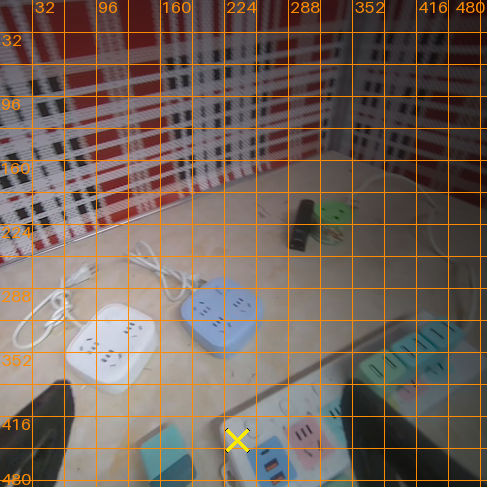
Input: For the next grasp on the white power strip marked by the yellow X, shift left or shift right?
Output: right
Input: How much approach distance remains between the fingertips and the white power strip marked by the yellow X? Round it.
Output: about 9 centimeters
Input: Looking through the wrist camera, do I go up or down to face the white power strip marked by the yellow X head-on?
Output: down
